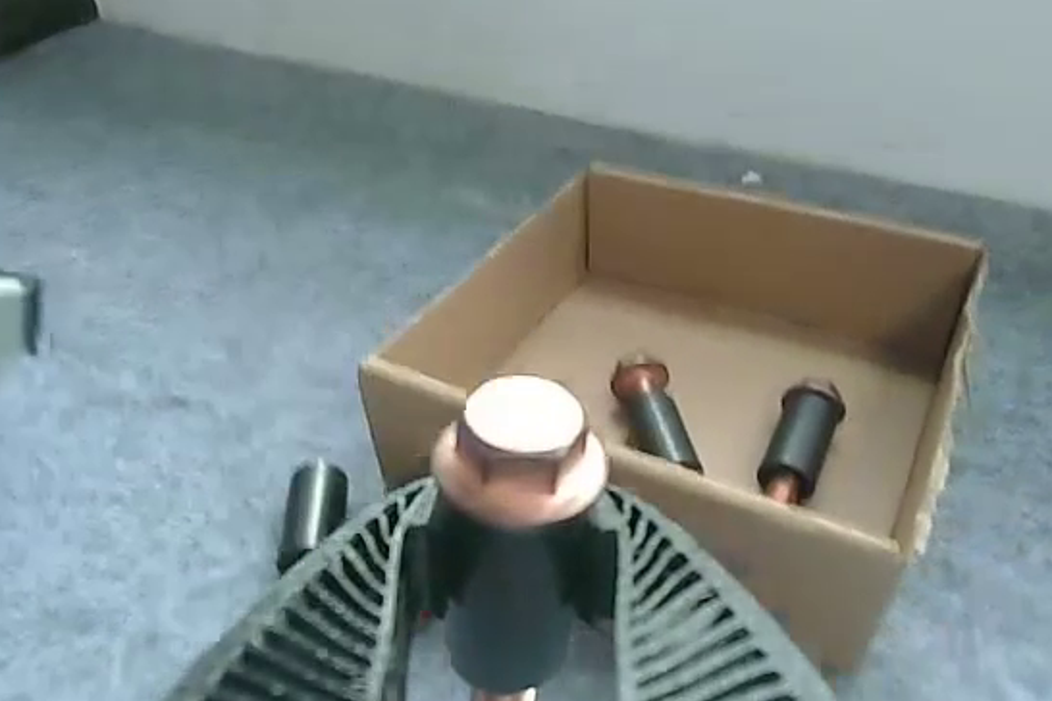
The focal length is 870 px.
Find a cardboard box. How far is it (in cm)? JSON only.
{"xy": [760, 295], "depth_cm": 34.7}
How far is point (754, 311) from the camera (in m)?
0.352
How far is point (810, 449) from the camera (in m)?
0.267
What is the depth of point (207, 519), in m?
0.272
